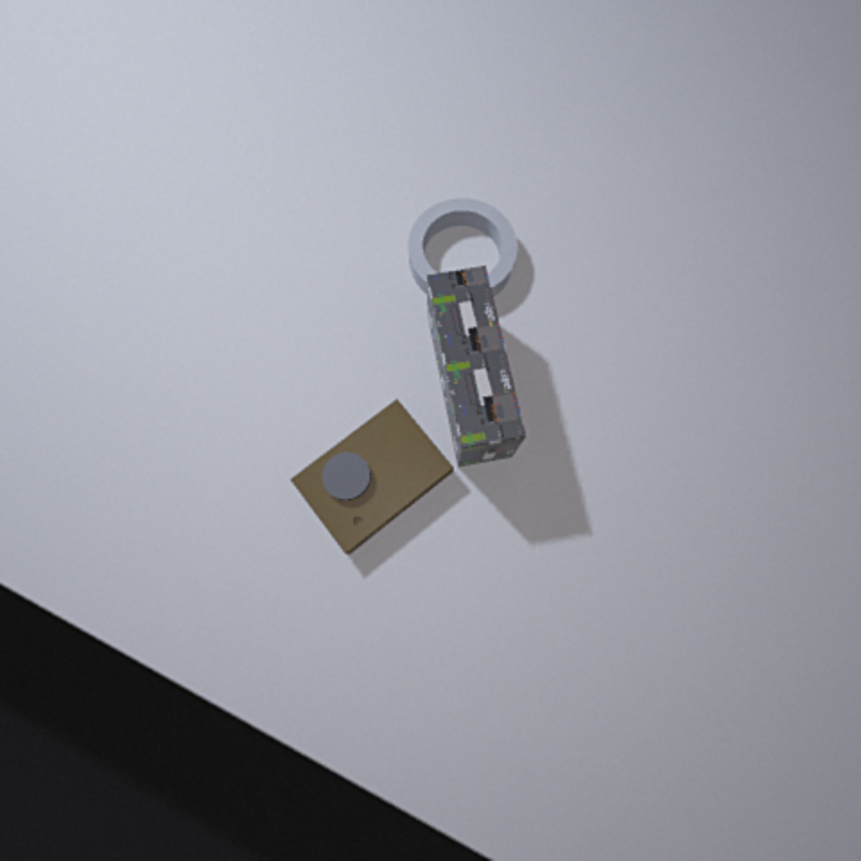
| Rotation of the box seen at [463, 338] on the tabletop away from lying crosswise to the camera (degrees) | 80 |
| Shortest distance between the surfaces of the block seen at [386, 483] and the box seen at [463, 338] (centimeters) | 0.6 |
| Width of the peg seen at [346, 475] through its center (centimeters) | 4.0 |
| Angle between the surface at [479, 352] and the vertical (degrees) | 90 |
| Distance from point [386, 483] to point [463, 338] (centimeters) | 13.7 |
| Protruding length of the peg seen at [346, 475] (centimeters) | 0.7 |
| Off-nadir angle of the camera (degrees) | 15 |
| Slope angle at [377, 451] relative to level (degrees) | 0 |
